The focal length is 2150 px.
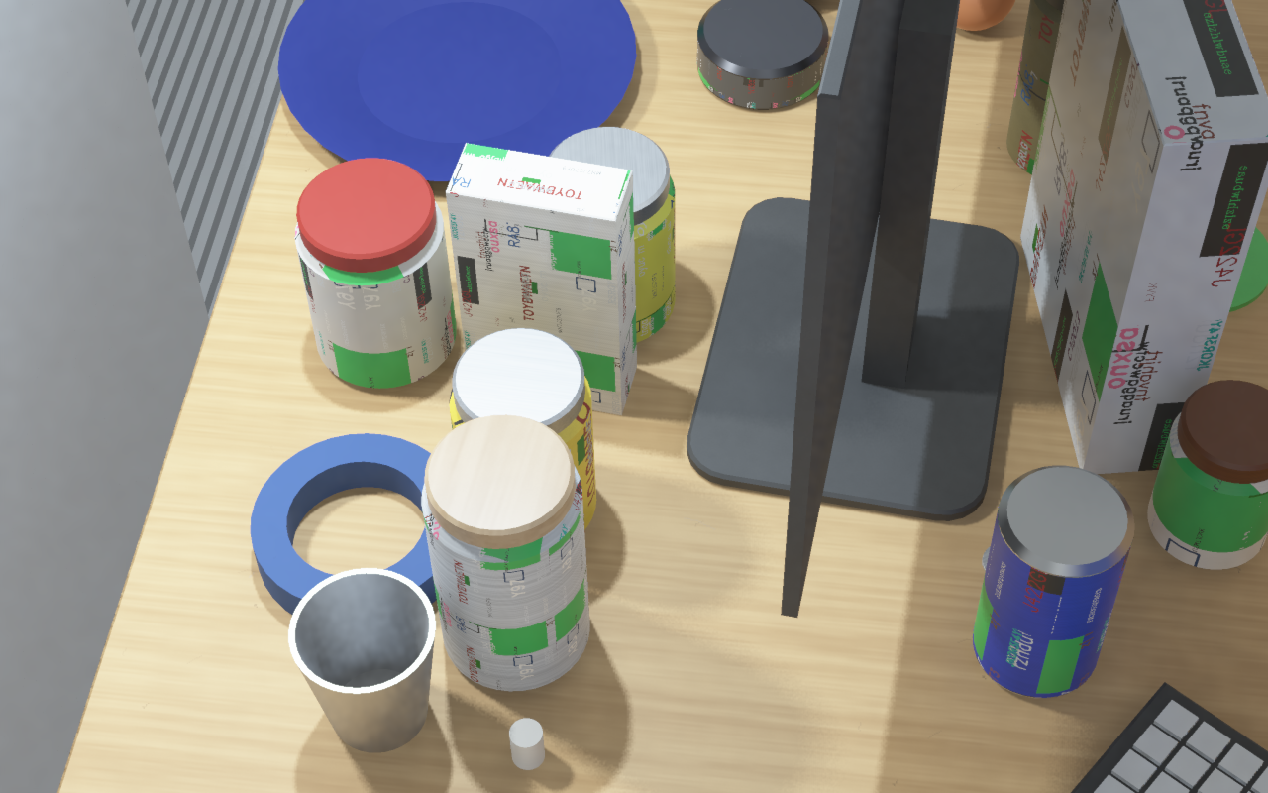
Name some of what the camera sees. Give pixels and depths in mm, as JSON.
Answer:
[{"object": "plate", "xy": [453, 75], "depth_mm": 1411}, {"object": "box", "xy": [549, 258], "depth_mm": 1145}]

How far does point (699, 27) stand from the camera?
139.5 cm

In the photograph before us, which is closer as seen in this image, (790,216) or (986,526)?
(986,526)

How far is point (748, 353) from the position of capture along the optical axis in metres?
1.254

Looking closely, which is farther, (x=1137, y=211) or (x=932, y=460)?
(x=932, y=460)

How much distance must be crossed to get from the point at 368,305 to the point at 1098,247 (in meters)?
0.397

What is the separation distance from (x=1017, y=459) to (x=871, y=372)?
96 millimetres

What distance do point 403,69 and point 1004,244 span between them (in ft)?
1.350

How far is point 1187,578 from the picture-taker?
1164mm

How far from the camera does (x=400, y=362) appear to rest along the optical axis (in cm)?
123.1

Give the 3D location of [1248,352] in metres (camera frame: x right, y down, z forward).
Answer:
(0.360, -0.026, 1.261)

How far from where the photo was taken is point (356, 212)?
3.880 ft

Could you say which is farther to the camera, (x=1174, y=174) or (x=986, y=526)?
(x=986, y=526)

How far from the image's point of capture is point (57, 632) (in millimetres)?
1767

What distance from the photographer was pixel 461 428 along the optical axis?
41.39 inches

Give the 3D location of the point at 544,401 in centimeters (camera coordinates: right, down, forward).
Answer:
(-4.6, 0.3, 109.9)

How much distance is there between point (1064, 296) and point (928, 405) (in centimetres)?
9.8

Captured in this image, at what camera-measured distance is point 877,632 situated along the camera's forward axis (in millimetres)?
1146
